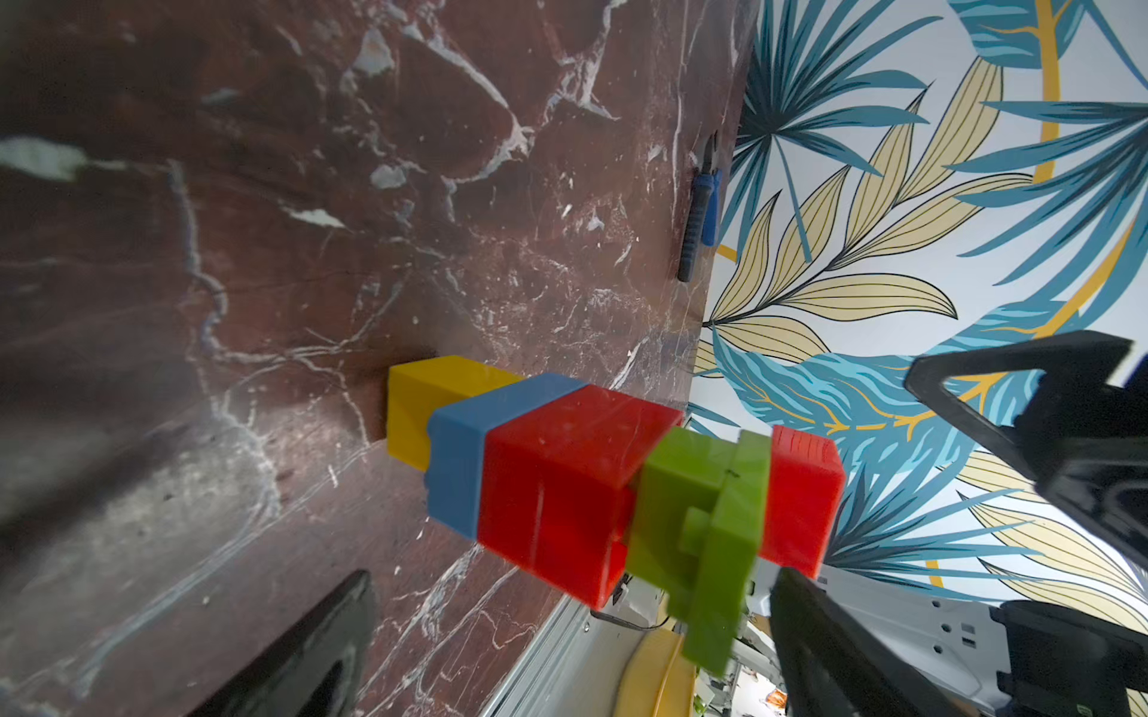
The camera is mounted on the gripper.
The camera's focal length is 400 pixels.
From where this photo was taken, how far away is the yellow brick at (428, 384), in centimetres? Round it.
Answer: Approximately 14 cm.
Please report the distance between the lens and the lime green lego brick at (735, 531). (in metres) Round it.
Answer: Approximately 0.08 m.
